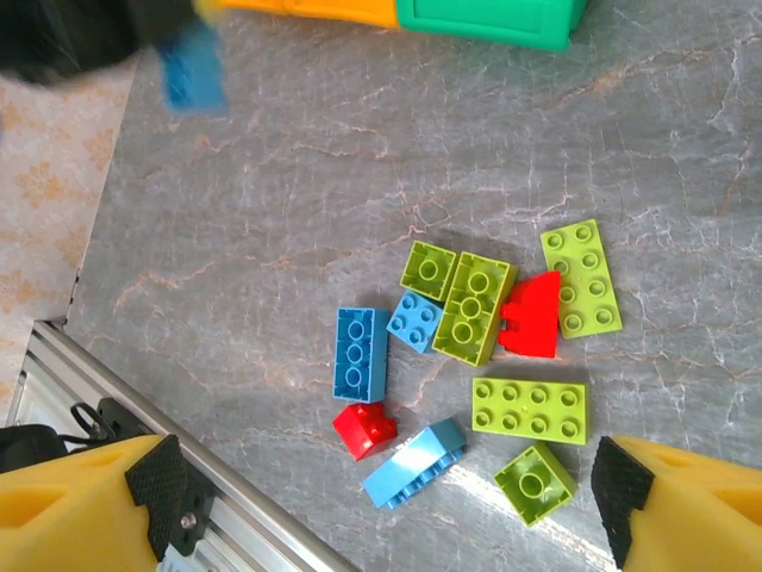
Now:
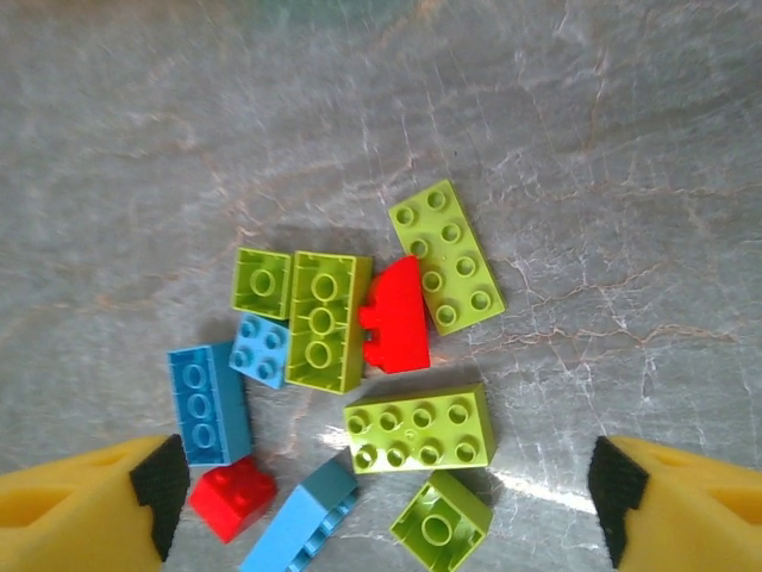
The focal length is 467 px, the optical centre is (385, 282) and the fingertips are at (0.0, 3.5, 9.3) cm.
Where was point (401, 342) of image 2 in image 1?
[536, 334]
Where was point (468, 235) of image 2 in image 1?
[603, 265]
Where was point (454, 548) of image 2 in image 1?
[542, 503]
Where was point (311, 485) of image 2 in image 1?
[435, 430]
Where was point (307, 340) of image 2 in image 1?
[456, 320]
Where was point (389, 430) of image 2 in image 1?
[509, 401]
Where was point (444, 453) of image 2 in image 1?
[550, 427]
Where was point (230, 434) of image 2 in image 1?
[374, 380]
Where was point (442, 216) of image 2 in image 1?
[584, 246]
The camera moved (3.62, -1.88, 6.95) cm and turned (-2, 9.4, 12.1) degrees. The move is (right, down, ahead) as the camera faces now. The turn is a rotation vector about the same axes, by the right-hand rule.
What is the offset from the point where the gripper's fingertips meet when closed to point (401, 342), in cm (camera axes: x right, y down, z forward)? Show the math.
Match in image 1: (536, 334)
Lens distortion: small
Without the rotation = (536, 334) rotated by (2, -9.4, -12.1) degrees = (461, 292)
Disparity in x = 461 − 401 = 60 px
Pixels from centre = 461 − 385 = 76 px
Depth = (focal length × move right − pixels from centre × move ahead) / disparity = (467 × 3.62 − 76 × 6.95) / 60 = (1690.54 − 528.2) / 60 = 1162.34 / 60 = 19.4 cm
Right of the camera = (x − centre x) × depth / focal length = (401 − 385) × 19.4 / 467 = 0.7 cm
Down from the camera = (y − centre y) × depth / focal length = (342 − 282) × 19.4 / 467 = 2.5 cm
From the fingertips = (right, down, depth) − fingertips = (0.7, 2.5, 19.4) − (0.0, 3.5, 9.3) = (0.7, -1.0, 10.1) cm
Between the fingers? no
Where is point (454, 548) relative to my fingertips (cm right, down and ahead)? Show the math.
Match in image 1: (542, 503)
Lens distortion: small
Without the rotation = (542, 503) rotated by (2, -9.4, -12.1) degrees = (497, 446)
Disparity in y = 446 − 548 = -102 px
Pixels from centre = 446 − 282 = 164 px
Depth = (focal length × move down − pixels from centre × move ahead) / disparity = (467 × (-1.88) − 164 × 6.95) / (-102) = (-877.96 − 1139.8) / (-102) = -2017.76 / (-102) = 19.8 cm
Right of the camera = (x − centre x) × depth / focal length = (454 − 385) × 19.8 / 467 = 2.9 cm
Down from the camera = (y − centre y) × depth / focal length = (548 − 282) × 19.8 / 467 = 11.3 cm
From the fingertips = (right, down, depth) − fingertips = (2.9, 11.3, 19.8) − (0.0, 3.5, 9.3) = (2.9, 7.8, 10.5) cm
Between the fingers? no
